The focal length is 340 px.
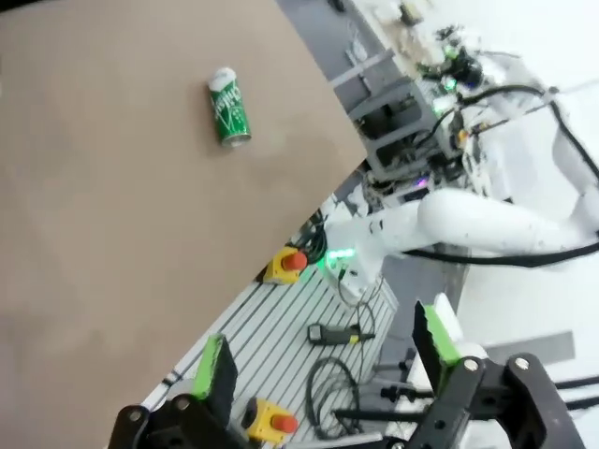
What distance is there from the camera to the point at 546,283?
8.572 ft

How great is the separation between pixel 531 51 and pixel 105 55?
4.263 metres

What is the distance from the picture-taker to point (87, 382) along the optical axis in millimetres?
318

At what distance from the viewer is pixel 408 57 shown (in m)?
2.068

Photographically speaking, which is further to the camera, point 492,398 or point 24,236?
point 24,236

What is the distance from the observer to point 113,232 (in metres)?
0.387

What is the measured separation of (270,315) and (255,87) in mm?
489

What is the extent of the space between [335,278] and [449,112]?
5.944ft

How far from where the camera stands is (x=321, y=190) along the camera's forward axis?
727 mm

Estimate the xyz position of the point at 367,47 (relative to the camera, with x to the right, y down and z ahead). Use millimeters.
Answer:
(755, -2397, 3667)

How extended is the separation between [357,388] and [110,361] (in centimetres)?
71.8

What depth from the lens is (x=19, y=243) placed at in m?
0.290

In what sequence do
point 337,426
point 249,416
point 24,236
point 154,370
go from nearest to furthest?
point 24,236
point 154,370
point 249,416
point 337,426

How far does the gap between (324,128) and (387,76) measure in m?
2.915

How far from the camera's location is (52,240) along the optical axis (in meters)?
0.324

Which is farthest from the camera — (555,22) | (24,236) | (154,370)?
(555,22)

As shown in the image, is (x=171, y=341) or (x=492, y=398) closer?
(x=492, y=398)

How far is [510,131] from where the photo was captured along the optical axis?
7.711 feet

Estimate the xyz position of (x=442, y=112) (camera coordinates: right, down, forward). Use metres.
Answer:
(0.945, -0.894, 2.109)

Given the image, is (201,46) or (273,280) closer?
(201,46)

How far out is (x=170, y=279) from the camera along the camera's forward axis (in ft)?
1.433

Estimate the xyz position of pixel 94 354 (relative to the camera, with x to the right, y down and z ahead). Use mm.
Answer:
(-254, 136, 334)

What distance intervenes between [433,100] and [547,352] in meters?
1.963
